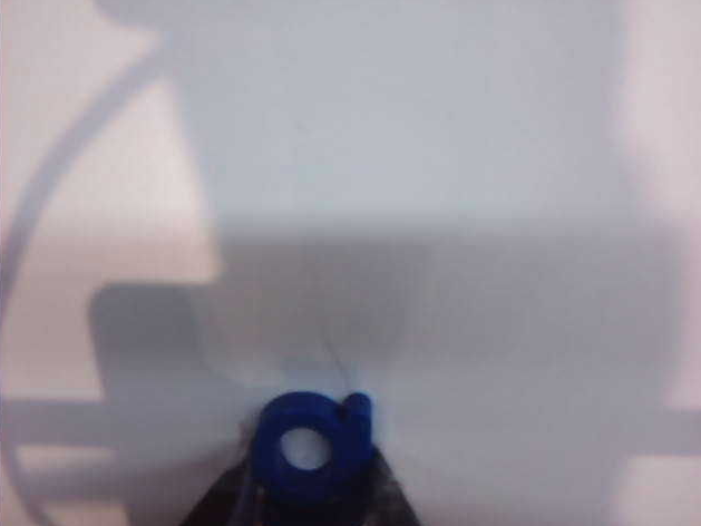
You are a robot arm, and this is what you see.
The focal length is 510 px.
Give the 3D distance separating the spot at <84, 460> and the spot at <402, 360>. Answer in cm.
Close to 6.8 cm.
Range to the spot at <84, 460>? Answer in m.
Estimated at 0.105 m.
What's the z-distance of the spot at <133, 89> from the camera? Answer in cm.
The camera is 7.9 cm from the spot at <133, 89>.
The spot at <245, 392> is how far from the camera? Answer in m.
0.098 m, roughly.
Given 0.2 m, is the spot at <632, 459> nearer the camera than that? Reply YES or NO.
YES
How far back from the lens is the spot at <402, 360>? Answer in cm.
About 9.5 cm.
